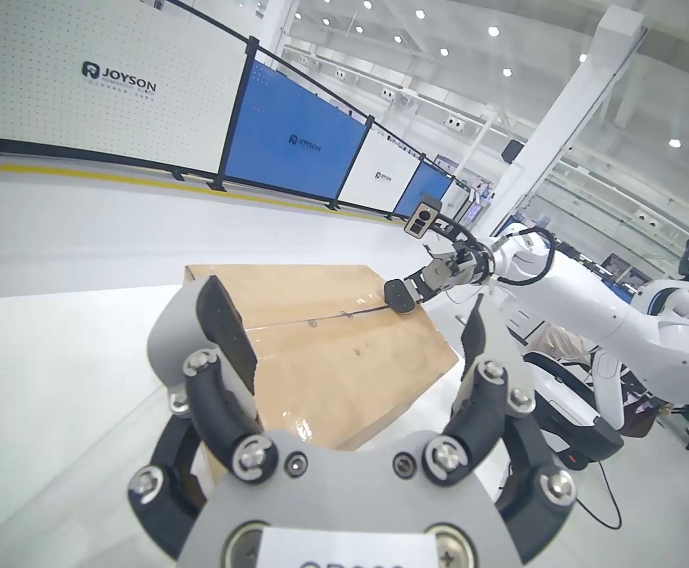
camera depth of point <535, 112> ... 622.3 centimetres
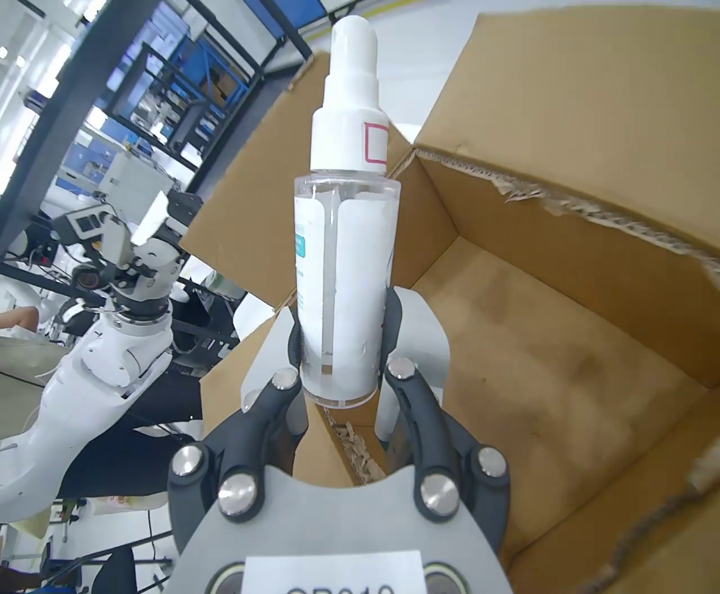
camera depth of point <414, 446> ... 6.8 centimetres
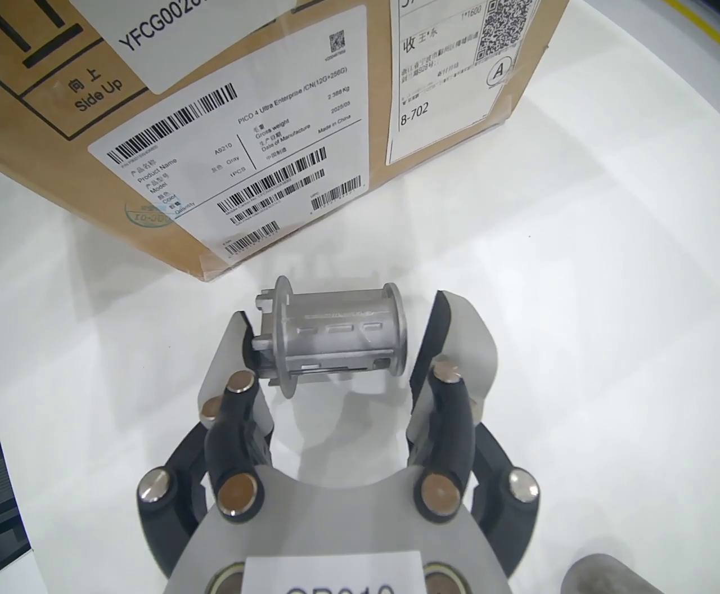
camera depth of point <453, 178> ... 18.1 centimetres
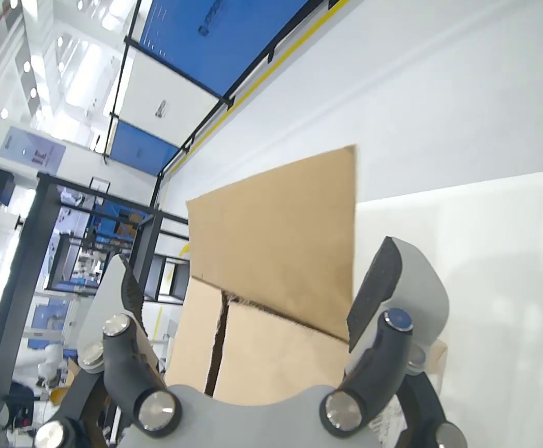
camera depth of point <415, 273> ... 8.1 centimetres
